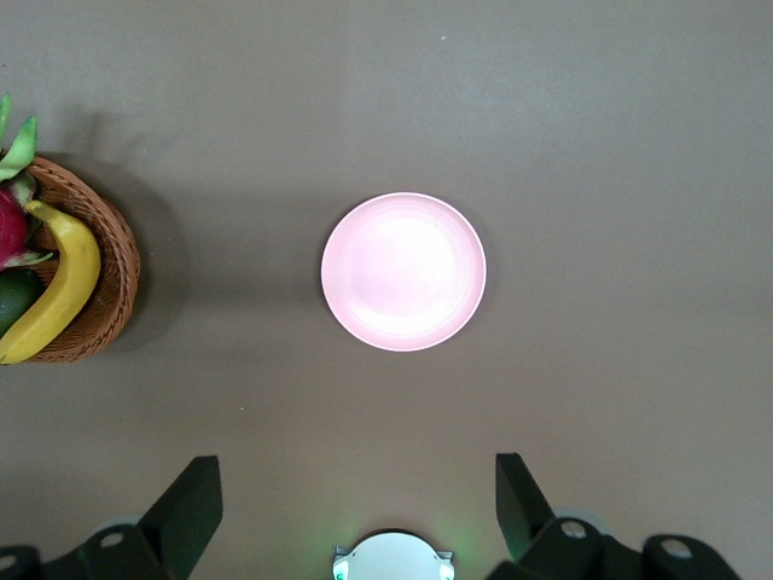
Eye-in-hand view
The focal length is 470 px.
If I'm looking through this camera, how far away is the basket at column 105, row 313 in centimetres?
About 55.4 centimeters
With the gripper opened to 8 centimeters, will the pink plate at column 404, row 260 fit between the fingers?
No
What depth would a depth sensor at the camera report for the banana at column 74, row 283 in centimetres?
About 52.4 centimeters
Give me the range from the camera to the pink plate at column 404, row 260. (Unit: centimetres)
About 55.9 centimeters
